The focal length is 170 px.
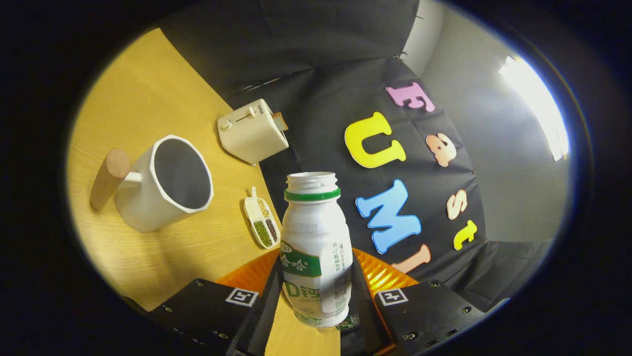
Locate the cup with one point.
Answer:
(166, 184)

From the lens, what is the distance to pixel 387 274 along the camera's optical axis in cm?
8.9

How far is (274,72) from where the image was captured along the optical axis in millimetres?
756

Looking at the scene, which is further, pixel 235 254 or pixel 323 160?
pixel 323 160

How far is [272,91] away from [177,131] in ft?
2.35

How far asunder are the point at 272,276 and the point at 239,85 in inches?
39.62

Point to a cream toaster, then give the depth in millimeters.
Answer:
[252, 131], 398 millimeters

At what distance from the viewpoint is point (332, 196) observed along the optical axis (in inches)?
4.20

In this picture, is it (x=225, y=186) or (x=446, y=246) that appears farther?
(x=446, y=246)

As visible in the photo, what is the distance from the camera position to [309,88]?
81.2 cm

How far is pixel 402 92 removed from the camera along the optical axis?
0.81 metres

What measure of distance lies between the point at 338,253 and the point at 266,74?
1.00 meters

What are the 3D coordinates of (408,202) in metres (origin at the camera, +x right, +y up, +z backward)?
(0.437, -0.131, -0.722)

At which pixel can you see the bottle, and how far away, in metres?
(315, 250), 0.097 metres

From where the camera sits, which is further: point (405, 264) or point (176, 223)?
point (405, 264)

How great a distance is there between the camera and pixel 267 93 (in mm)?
819

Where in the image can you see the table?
[153, 92]

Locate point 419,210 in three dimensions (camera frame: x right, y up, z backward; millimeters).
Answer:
(501, -178, -716)

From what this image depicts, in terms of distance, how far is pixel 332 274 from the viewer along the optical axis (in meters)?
0.10

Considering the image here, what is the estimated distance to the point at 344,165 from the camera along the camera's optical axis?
2.480 ft

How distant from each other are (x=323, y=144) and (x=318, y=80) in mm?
446
